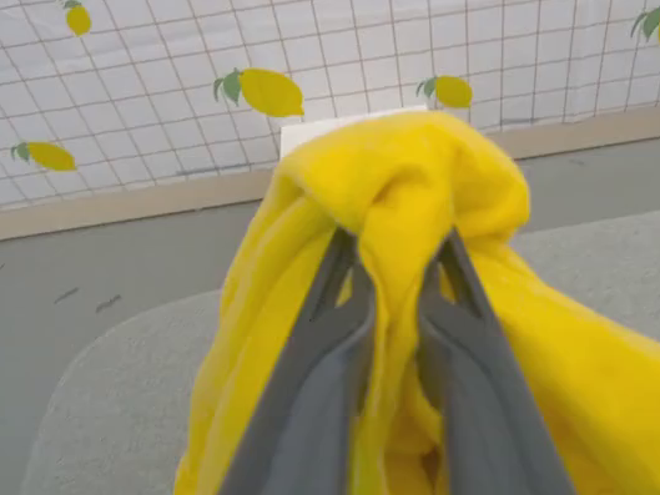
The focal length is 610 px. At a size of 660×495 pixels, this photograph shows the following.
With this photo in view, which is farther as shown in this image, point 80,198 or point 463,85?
point 80,198

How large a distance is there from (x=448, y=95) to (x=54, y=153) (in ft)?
1.871

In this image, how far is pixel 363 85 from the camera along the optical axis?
82.5 cm

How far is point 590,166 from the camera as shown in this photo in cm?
91.9

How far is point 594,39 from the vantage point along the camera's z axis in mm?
786

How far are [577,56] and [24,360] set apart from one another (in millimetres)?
872

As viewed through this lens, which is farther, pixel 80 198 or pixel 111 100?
pixel 80 198

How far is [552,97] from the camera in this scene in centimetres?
85.7

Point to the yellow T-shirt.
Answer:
(636,432)

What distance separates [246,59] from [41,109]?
28.8cm

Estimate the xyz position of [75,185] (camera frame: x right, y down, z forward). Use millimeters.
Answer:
(-383, -97, 937)

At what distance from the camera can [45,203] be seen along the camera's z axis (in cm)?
96.2

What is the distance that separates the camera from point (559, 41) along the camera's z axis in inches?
30.97

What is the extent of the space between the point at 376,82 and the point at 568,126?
0.315 meters

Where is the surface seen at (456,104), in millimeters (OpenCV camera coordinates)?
(179, -204, 837)

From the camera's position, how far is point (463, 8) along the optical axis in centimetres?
74.4

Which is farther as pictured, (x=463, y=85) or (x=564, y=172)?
(x=564, y=172)

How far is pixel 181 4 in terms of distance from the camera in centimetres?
72.3
